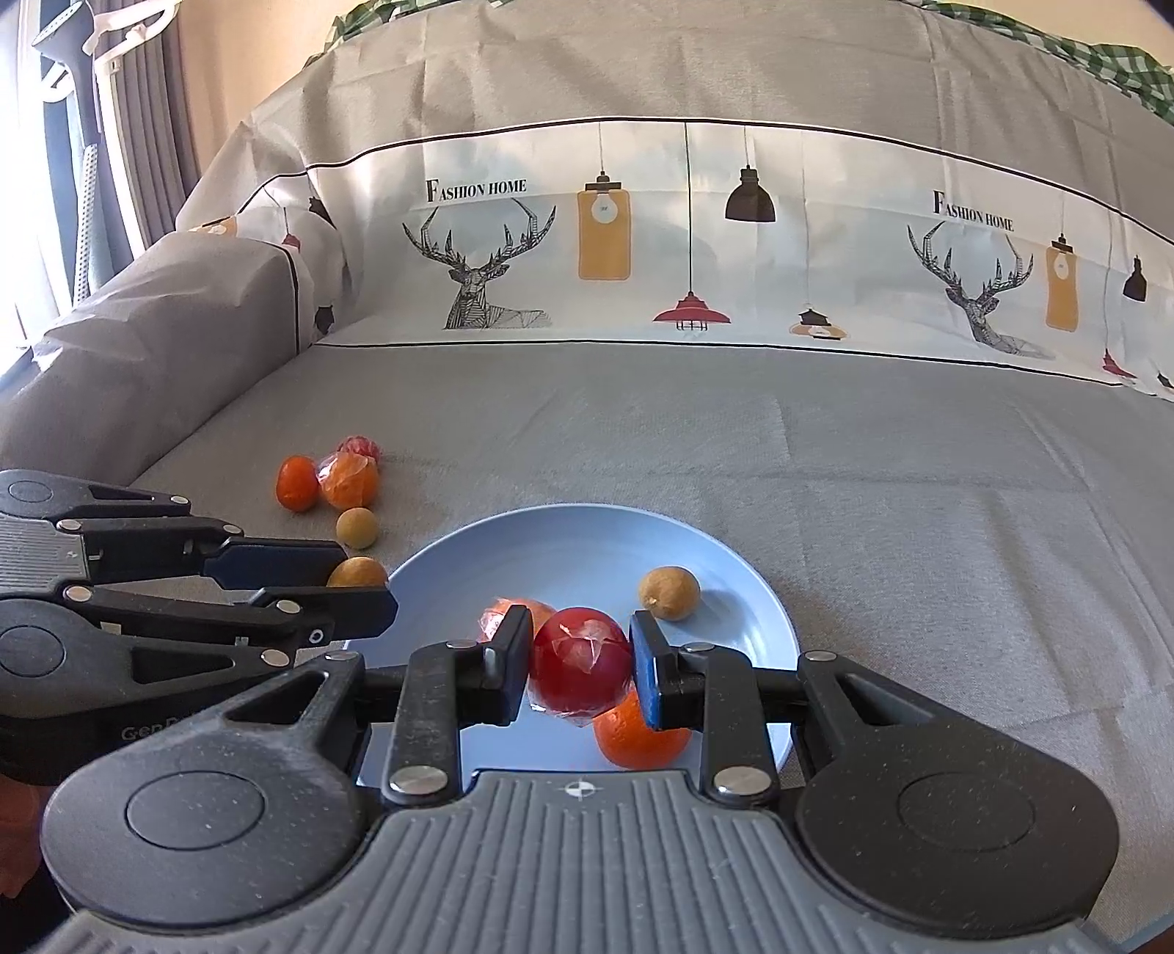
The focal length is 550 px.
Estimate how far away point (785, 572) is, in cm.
28.4
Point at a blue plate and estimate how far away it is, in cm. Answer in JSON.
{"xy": [564, 555], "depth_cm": 29.3}
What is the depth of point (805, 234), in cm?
53.4
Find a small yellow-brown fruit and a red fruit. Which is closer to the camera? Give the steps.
Small yellow-brown fruit: at (670, 591), depth ≈ 24.7 cm
Red fruit: at (580, 657), depth ≈ 12.2 cm
Compare the depths: 12.2 < 24.7
Closer to the camera: red fruit
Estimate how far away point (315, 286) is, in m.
0.58
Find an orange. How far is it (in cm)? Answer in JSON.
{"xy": [625, 740], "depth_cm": 18.9}
